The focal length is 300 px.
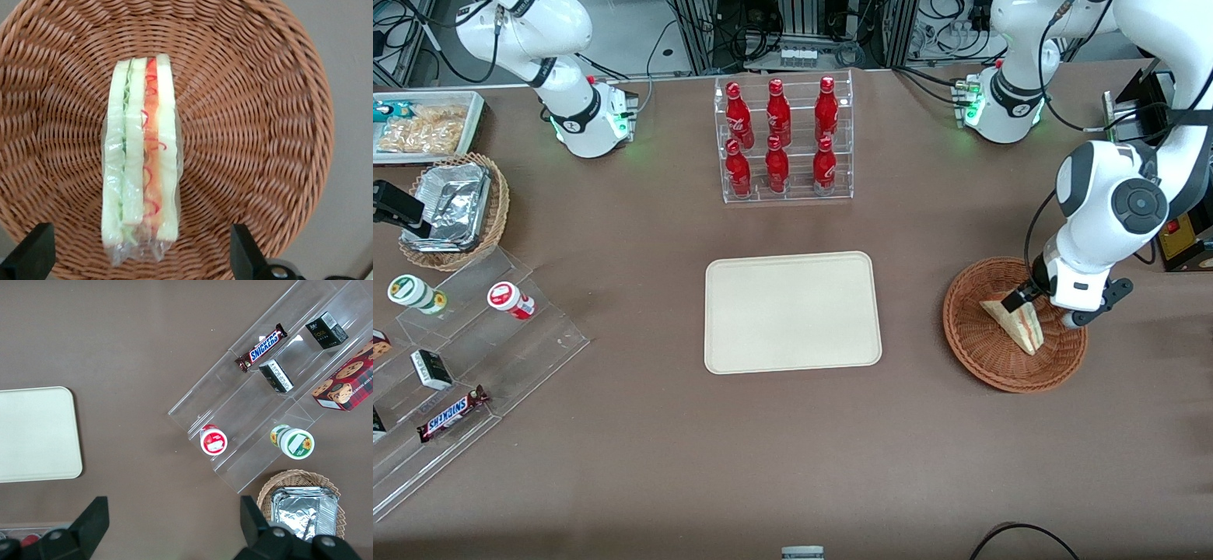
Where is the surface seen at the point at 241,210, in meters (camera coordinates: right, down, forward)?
(0.053, 0.068, 0.296)

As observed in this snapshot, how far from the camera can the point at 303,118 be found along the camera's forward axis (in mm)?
253

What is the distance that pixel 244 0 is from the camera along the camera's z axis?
8.56 inches

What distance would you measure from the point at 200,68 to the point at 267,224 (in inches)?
5.92

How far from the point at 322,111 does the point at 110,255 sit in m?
0.188

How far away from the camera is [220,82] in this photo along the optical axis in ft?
0.891

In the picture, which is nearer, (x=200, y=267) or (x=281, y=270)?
(x=281, y=270)

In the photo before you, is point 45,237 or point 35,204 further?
point 35,204

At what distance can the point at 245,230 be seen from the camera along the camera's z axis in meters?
0.141

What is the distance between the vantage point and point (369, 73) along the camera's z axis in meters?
0.293

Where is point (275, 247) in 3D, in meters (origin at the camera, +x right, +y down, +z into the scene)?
(0.075, 0.091, 0.261)

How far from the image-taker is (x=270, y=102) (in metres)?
0.278

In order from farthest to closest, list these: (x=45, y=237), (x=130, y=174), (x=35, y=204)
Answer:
(x=35, y=204)
(x=130, y=174)
(x=45, y=237)

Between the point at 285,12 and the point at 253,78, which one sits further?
the point at 253,78

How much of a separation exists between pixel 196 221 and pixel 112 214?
13.9 centimetres

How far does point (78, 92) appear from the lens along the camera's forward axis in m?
0.267

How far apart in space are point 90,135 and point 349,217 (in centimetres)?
27.7

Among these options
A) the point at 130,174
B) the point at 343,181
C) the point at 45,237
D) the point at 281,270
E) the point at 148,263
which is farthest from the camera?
the point at 343,181

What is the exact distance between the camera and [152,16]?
0.850 feet

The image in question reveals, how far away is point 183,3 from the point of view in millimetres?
244

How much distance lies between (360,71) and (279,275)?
0.839ft

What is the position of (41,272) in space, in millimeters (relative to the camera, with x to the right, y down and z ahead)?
(-65, 59, 130)

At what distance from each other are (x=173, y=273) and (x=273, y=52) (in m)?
0.215
